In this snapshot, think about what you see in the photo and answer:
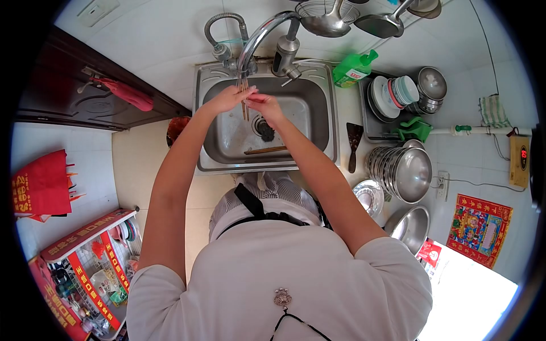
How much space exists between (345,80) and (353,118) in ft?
0.553

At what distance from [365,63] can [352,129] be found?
0.294 meters

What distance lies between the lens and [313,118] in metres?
0.752

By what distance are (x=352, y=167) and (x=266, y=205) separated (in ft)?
1.424

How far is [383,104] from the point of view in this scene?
2.116 ft

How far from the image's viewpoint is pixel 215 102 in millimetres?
356

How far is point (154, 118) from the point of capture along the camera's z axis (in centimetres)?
109.4

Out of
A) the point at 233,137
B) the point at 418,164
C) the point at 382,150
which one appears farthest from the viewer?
the point at 233,137

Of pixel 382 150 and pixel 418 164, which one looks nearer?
pixel 418 164

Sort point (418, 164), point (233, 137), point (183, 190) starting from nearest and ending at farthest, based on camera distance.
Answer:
1. point (183, 190)
2. point (418, 164)
3. point (233, 137)

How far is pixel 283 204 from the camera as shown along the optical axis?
400mm

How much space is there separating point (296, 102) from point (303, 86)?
0.280 ft

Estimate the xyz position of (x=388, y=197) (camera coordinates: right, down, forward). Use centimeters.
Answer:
(53.9, 14.1, 72.5)

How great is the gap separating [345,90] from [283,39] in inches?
15.32

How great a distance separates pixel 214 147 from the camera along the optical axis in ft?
2.295

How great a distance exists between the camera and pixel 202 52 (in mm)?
442

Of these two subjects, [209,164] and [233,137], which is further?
[233,137]

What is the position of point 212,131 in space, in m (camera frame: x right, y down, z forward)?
(-0.279, -0.162, 0.704)

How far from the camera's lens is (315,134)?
0.759m

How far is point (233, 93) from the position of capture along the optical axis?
15.23 inches

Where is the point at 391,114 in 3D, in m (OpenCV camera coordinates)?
(0.520, -0.248, 0.644)

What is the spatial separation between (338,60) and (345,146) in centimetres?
35.4

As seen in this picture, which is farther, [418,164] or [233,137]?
[233,137]
